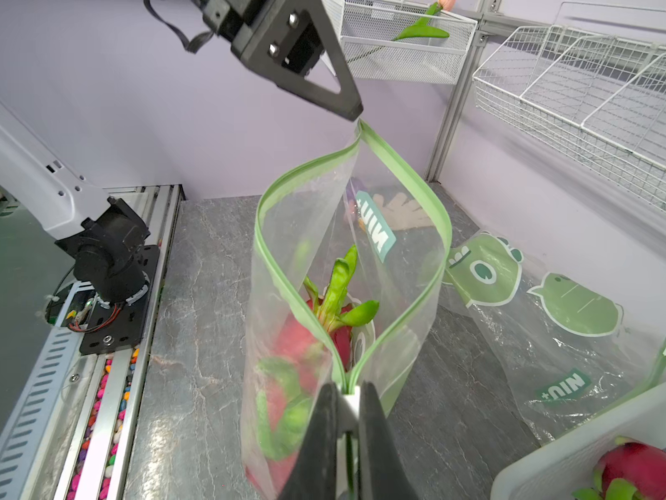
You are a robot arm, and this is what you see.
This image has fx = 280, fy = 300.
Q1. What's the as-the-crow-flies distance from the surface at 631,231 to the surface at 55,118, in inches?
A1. About 41.7 inches, straight-line.

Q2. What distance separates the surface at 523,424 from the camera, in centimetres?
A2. That's 37.8 centimetres.

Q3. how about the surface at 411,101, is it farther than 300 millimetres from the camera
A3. Yes

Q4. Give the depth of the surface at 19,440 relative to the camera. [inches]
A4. 13.1 inches, roughly.

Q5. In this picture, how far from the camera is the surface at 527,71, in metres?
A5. 0.565 metres.

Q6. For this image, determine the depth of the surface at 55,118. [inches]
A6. The surface at 55,118 sits about 22.2 inches away.

